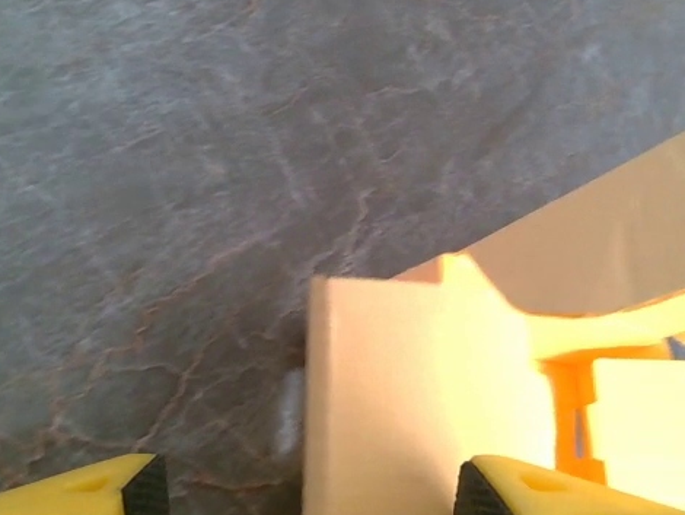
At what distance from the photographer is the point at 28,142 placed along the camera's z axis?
0.108 metres

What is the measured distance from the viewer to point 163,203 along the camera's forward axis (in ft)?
0.416

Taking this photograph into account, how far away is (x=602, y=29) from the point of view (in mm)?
332

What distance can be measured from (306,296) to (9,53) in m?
0.087

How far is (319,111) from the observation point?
166mm

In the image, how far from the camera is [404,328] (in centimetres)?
10.5

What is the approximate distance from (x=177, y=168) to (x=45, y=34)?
3.8 centimetres

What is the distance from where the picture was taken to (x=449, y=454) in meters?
0.102

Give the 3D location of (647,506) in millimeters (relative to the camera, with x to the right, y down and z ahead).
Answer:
(38, 31, 73)

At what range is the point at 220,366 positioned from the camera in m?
0.131

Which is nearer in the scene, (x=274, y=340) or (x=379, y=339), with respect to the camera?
(x=379, y=339)

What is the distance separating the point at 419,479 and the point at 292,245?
72mm

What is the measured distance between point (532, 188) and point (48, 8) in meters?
0.195

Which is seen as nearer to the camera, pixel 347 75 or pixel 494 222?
pixel 347 75

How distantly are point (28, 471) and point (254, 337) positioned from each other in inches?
2.21

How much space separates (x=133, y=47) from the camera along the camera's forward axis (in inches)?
5.02

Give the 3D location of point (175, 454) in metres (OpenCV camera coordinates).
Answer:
(-0.036, 0.042, 0.120)

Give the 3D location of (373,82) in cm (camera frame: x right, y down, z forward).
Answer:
(1.0, -5.6, 18.5)

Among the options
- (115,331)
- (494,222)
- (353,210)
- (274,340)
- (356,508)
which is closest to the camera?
(356,508)

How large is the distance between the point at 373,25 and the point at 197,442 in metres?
0.140

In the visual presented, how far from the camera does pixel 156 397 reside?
0.119m

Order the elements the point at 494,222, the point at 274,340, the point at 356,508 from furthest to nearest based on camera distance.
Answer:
the point at 494,222, the point at 274,340, the point at 356,508

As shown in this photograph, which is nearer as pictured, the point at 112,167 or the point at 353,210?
the point at 112,167
